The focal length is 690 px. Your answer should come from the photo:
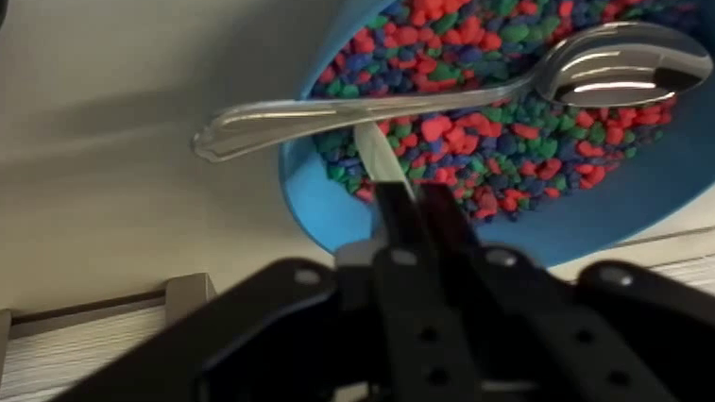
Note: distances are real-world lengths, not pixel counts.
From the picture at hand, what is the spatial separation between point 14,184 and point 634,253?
14.14 inches

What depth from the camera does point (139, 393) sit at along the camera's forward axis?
9.0 cm

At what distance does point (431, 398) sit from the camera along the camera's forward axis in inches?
3.37

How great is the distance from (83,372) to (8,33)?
7.98 inches

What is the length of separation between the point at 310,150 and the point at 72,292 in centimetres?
20.4

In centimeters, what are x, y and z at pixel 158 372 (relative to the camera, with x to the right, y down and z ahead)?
(-2.7, 2.4, 9.4)

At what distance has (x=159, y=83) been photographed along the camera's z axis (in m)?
0.276

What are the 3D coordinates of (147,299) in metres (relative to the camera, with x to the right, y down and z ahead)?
(-0.120, 0.056, 0.389)

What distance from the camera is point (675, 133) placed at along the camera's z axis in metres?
0.288

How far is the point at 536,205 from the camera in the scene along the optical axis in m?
0.315

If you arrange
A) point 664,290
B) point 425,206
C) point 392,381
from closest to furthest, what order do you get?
point 392,381, point 664,290, point 425,206

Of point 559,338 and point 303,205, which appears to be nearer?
point 559,338

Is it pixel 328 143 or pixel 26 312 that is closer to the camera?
pixel 328 143

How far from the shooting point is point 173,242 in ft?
1.195

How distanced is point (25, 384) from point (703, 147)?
34.5 centimetres

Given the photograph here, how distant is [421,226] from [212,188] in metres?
0.207

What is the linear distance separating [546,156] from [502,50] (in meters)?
0.064

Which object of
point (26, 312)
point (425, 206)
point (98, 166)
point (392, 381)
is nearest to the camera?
point (392, 381)

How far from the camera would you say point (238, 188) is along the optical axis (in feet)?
1.105

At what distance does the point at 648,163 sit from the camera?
0.976 feet

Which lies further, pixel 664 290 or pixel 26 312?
pixel 26 312

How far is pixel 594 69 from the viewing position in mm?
251

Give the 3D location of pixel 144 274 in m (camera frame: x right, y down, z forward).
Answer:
(-0.120, 0.041, 0.382)
